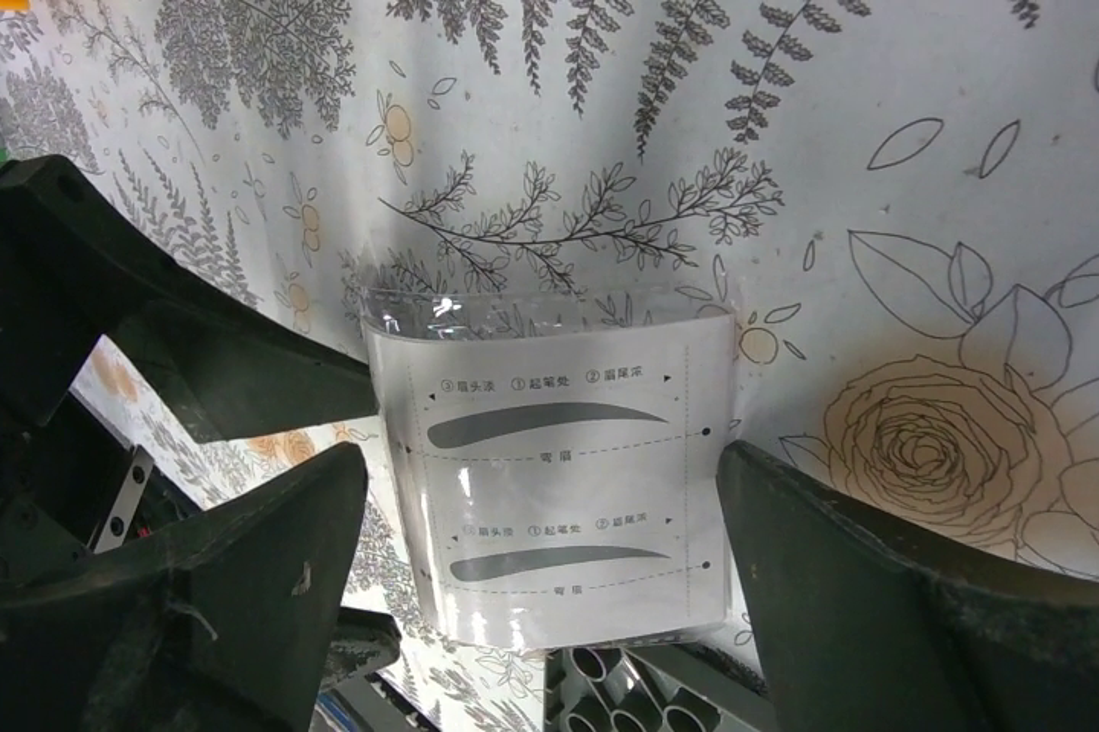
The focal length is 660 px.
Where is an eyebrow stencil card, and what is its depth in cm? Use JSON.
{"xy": [556, 430], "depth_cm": 13.9}
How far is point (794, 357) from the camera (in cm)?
13.4
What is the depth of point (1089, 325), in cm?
10.1
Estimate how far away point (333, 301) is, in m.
0.23
